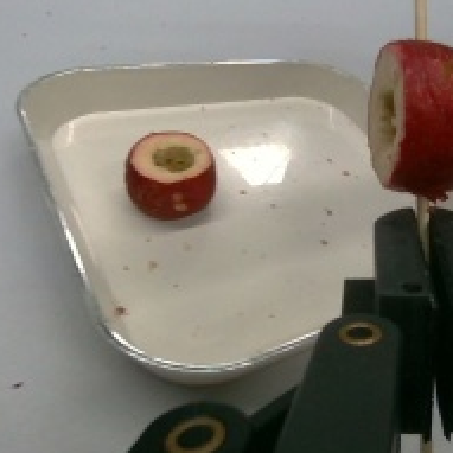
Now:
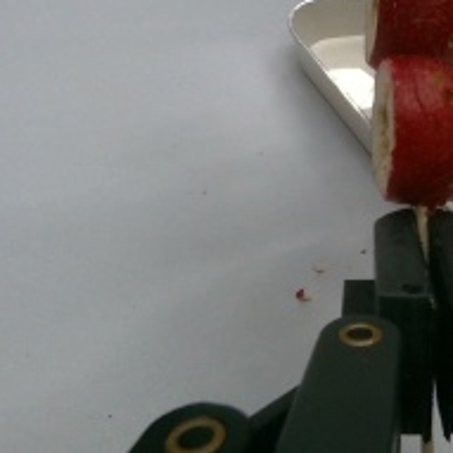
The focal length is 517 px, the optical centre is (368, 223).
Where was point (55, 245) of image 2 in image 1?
out of view
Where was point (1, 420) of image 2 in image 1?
out of view
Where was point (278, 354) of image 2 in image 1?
out of view
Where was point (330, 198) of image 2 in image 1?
[6, 312]
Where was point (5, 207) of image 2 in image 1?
out of view
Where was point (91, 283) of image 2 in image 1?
out of view
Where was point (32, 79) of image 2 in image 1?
out of view
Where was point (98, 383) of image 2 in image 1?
out of view
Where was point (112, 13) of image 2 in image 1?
out of view
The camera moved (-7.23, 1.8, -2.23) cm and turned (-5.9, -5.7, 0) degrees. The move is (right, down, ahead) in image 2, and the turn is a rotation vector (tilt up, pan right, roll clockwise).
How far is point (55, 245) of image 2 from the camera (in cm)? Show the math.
In image 1: out of view, so can't triangulate
Depth by eye ≈ 14.0 cm
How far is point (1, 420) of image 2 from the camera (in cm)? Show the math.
In image 1: out of view, so can't triangulate
Depth by eye ≈ 10.9 cm
